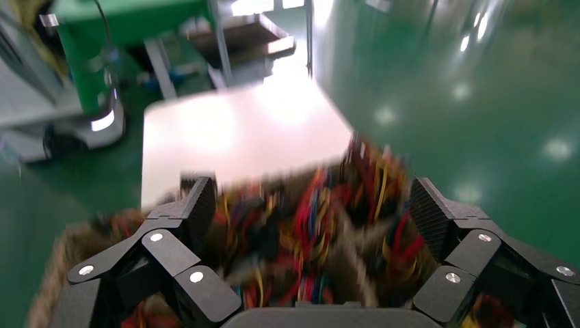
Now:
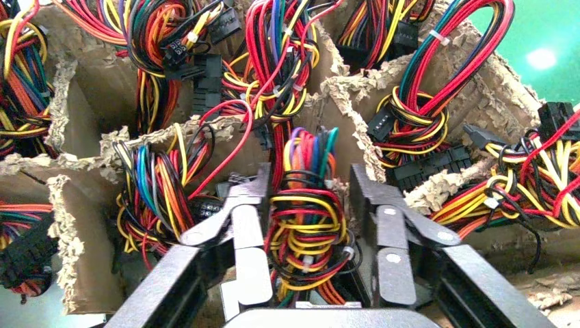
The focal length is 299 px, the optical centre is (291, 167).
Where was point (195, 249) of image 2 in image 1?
on the gripper
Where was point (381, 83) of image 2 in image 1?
[374, 239]
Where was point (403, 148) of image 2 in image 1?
[393, 281]
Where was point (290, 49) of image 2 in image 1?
[319, 230]
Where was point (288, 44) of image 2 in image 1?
[318, 227]
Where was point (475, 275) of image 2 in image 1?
on the gripper
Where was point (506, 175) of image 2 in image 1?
hidden
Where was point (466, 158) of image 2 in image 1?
hidden
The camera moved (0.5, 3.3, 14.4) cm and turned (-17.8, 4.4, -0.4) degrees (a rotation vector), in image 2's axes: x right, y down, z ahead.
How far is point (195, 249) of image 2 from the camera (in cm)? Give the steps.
In image 1: it moves with the camera, so can't triangulate
Depth ≈ 8.6 cm
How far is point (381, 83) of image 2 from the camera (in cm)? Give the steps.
In image 1: (374, 239)
Lens distortion: small
Corrected for the turn = (374, 239) rotated by (17.8, -4.4, 0.4) degrees = (348, 145)
Shift in y = 145 - 83 = 62 px
Pixels from centre = 145 - 167 = -22 px
Depth = (focal length × move down - pixels from centre × move ahead) / shift = (299 × 3.3 - (-22) × 14.4) / 62 = (986.7 - (-316.8)) / 62 = 1303.5 / 62 = 21.0 cm
